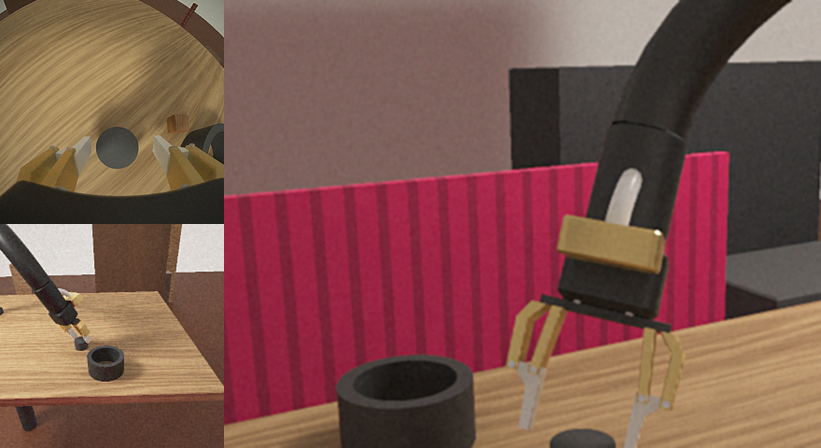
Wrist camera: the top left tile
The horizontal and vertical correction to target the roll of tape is 16 cm to the right and 3 cm down.
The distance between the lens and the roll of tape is 14 cm.
